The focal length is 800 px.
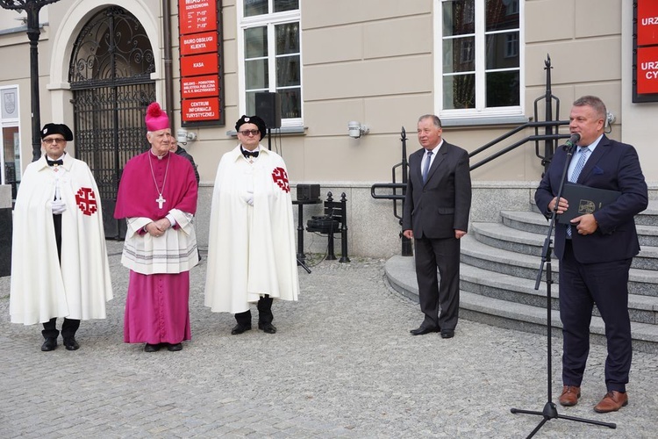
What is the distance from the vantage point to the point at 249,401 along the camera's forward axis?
543 cm

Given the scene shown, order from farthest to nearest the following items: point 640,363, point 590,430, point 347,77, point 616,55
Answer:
point 347,77 > point 616,55 > point 640,363 > point 590,430

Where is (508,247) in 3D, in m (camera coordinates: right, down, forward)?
(1.95, 0.30, 8.72)

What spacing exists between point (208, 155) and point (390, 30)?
3836 mm

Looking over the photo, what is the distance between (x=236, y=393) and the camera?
18.5 ft

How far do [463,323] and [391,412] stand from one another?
259 cm

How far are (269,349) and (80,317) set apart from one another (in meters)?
1.73

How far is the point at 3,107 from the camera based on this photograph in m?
16.2

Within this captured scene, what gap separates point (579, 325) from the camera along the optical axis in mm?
5141

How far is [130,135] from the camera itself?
14633mm

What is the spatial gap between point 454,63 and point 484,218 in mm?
2215

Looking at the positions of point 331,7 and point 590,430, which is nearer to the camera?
point 590,430

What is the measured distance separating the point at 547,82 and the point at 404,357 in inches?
193

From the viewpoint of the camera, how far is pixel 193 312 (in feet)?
28.1

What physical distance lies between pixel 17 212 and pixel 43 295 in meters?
0.80

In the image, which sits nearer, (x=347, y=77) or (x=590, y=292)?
(x=590, y=292)

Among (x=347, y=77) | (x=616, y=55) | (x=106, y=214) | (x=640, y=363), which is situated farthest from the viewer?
(x=106, y=214)

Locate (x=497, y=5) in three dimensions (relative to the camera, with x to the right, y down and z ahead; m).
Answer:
(2.23, -2.83, 10.60)

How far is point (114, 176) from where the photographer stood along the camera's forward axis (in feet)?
48.9

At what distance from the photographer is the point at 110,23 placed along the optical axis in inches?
579

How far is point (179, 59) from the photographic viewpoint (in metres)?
13.5

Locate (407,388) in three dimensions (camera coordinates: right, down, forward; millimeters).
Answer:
(552, 1186, 5621)

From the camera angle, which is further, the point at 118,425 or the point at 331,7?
the point at 331,7
